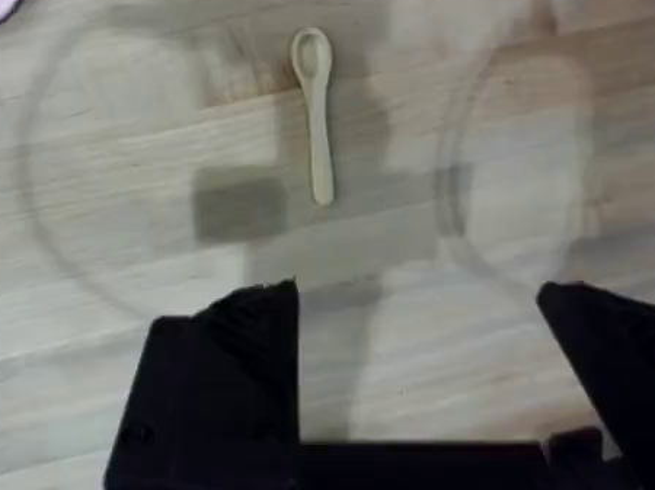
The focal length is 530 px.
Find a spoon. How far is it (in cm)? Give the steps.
Position in the image: (315, 112)
Opposite edges: (311, 28), (313, 198)
Apparent span = √((313 − 311)² + (198 − 28)²) = 170 px
Actual span ≈ 10.7 cm
Depth = focal length × actual span / apparent span = 530 × 10.7 / 170 = 33.4 cm
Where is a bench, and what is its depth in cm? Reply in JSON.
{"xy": [15, 339], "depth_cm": 36.6}
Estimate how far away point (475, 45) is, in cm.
34.6
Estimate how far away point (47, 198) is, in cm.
34.1
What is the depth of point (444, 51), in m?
0.345
